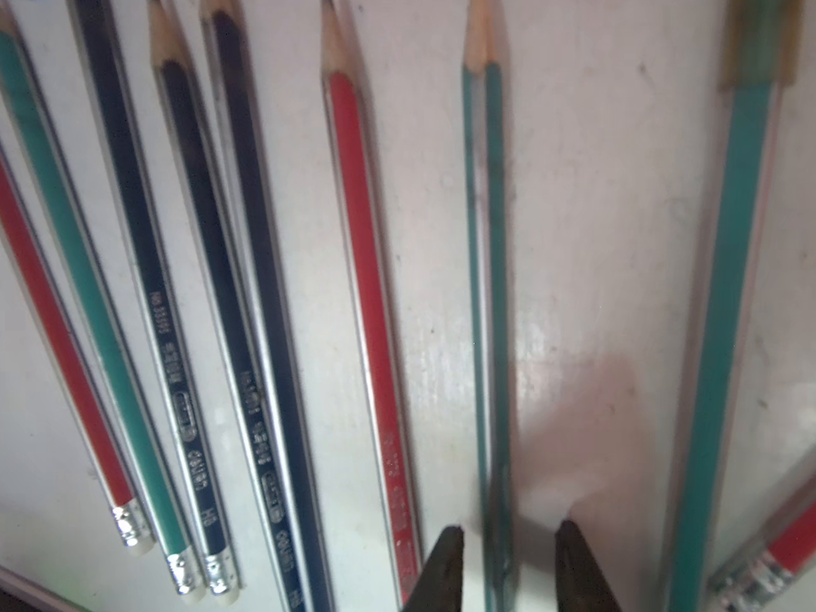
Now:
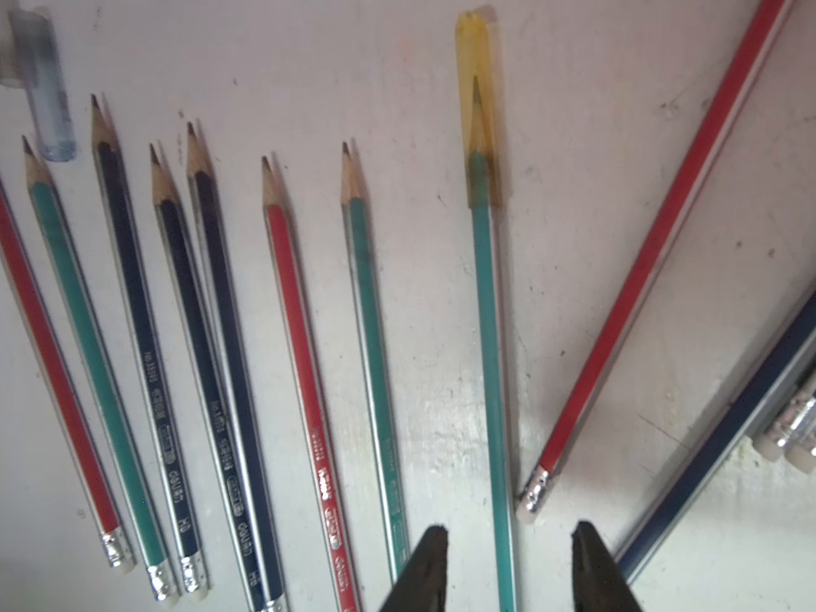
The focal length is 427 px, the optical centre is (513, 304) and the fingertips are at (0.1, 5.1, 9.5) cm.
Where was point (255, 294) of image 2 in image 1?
[306, 221]
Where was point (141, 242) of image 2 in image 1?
[140, 128]
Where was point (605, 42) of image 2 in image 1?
out of view
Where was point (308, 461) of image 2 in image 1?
[374, 468]
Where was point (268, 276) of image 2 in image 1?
[327, 195]
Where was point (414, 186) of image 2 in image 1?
[595, 44]
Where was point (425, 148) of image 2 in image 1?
out of view
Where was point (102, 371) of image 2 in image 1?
[101, 310]
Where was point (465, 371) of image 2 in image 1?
[643, 377]
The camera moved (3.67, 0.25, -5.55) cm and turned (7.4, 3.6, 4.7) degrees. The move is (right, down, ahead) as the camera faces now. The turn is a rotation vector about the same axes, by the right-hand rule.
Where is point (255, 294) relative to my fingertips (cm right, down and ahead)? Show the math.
Match in image 1: (306, 221)
Lens distortion: small
Without the rotation = (306, 221) rotated by (-7.4, -3.6, -4.7) degrees = (271, 294)
Disparity in x = 271 - 255 = 16 px
Pixels from centre = 271 - 513 = -242 px
Depth = (focal length * move right - pixels from centre * move ahead) / disparity = (427 * 3.67 - (-242) * (-5.55)) / 16 = (1567.09 - 1343.1) / 16 = 223.99 / 16 = 14.0 cm
Right of the camera = (x - centre x) * depth / focal length = (255 - 513) * 14.0 / 427 = -8.5 cm
Down from the camera = (y - centre y) * depth / focal length = (294 - 304) * 14.0 / 427 = -0.3 cm
From the fingertips = (right, down, depth) - fingertips = (-8.5, -0.3, 14.0) - (0.1, 5.1, 9.5) = (-8.6, -5.4, 4.5) cm
Between the fingers? no
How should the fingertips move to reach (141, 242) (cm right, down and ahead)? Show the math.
Match in image 1: (140, 128)
Lens distortion: small
Without the rotation = (140, 128) rotated by (-7.4, -3.6, -4.7) degrees = (95, 213)
Disparity in x = 95 - 141 = -46 px
Pixels from centre = 95 - 513 = -418 px
Depth = (focal length * move right - pixels from centre * move ahead) / disparity = (427 * 3.67 - (-418) * (-5.55)) / (-46) = (1567.09 - 2319.9) / (-46) = -752.81 / (-46) = 16.4 cm
Right of the camera ≈ -14.3 cm
Down from the camera ≈ -2.2 cm
From the fingertips = (right, down, depth) - fingertips = (-14.3, -2.2, 16.4) - (0.1, 5.1, 9.5) = (-14.4, -7.3, 6.9) cm
Between the fingers? no
